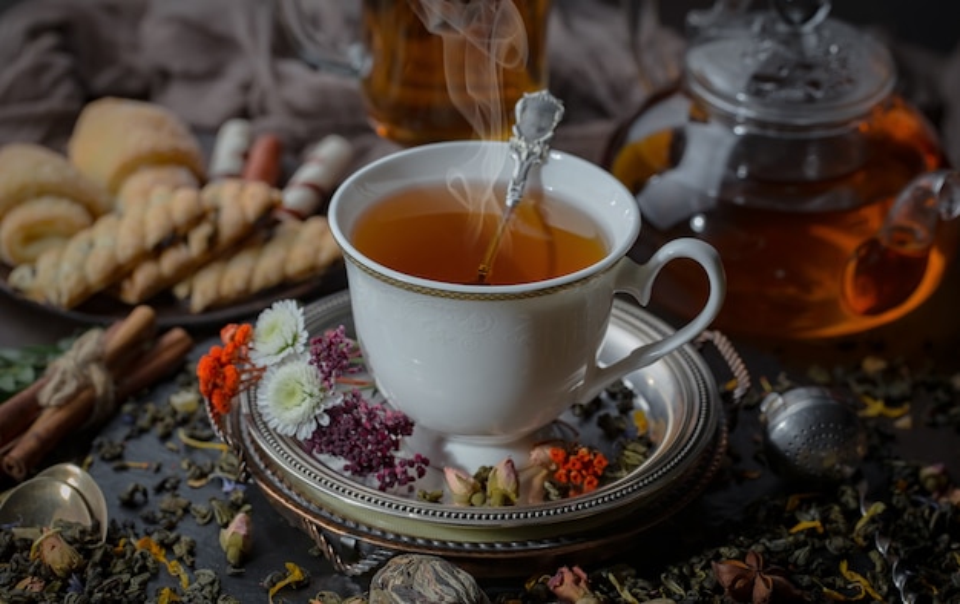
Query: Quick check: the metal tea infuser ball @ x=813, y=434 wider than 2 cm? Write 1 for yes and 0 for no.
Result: 1
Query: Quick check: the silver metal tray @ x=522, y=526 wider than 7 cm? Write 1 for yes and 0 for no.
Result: 1
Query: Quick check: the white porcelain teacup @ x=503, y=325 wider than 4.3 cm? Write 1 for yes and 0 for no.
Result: 1
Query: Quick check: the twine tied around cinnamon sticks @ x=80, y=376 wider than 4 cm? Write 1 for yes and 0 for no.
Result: 0
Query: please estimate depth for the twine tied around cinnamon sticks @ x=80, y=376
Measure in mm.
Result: approx. 641 mm
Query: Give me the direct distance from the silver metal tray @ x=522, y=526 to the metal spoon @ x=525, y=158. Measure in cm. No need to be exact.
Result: approx. 12 cm
